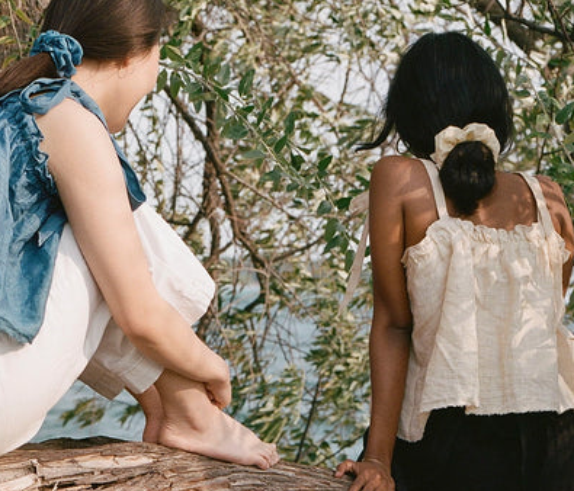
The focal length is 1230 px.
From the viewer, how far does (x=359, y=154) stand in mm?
3906

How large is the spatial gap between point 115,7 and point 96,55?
0.34ft

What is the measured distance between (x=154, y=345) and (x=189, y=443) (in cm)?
30

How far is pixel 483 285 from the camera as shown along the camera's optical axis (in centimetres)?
260

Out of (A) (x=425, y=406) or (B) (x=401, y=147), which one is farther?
(B) (x=401, y=147)

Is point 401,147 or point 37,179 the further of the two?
point 401,147

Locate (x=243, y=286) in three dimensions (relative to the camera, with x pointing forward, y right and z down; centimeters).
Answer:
(445, -16, 15)

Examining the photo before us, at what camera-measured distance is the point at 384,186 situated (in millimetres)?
2615

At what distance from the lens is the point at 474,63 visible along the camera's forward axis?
2.68 m

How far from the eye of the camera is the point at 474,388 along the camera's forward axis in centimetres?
255

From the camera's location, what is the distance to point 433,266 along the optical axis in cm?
257

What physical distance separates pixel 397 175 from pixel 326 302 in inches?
61.8

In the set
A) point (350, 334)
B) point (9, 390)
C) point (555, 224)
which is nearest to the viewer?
point (9, 390)

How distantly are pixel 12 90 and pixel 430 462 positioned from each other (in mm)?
1161

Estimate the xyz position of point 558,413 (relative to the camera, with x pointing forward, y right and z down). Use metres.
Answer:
(2.62, 0.58, 0.36)

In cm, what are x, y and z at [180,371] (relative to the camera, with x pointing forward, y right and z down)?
(246, -21, 25)

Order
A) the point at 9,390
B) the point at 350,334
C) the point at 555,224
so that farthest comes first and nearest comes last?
1. the point at 350,334
2. the point at 555,224
3. the point at 9,390

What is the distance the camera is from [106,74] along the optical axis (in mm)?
2507

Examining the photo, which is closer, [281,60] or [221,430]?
[221,430]

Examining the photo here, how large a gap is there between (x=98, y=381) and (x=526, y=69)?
1571 millimetres

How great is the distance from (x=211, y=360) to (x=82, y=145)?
524 mm

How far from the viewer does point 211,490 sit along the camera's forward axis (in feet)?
8.08

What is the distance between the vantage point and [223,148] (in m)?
4.61
